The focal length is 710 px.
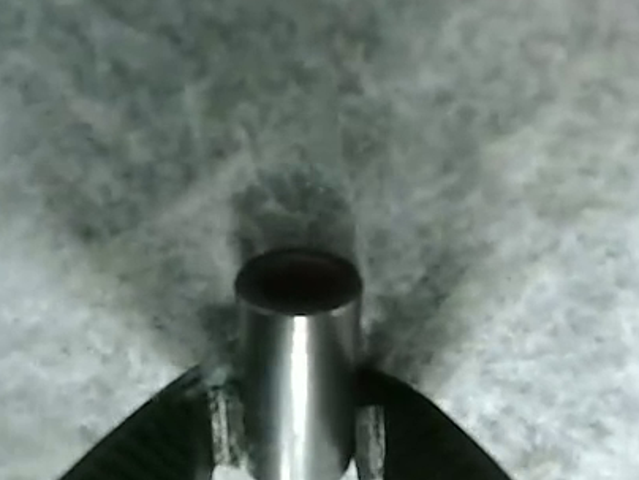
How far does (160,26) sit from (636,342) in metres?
0.08

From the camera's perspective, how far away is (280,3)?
0.289 feet

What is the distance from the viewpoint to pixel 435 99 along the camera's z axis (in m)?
0.09

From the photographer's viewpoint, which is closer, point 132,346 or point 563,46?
point 563,46

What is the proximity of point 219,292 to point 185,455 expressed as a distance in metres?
0.02

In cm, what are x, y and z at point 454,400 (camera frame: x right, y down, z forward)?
(2.2, 2.6, 11.6)

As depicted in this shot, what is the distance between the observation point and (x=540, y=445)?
0.12m

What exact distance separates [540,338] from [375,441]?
1.18 inches

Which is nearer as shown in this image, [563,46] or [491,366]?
[563,46]

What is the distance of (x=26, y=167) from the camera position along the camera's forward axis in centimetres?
10.0

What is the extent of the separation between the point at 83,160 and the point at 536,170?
0.06 metres

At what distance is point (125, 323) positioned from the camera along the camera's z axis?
0.11 m

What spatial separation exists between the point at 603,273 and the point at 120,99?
7.2cm

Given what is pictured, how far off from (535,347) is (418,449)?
0.088ft

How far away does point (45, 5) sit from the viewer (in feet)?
0.29

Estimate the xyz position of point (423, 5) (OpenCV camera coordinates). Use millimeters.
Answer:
(13, -29, 87)

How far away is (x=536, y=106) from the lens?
3.63 inches

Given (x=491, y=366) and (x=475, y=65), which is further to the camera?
(x=491, y=366)

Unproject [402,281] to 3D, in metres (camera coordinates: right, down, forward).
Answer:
(0.012, 0.006, 0.106)

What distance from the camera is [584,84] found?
0.09 m

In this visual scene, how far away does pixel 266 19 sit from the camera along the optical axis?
89mm
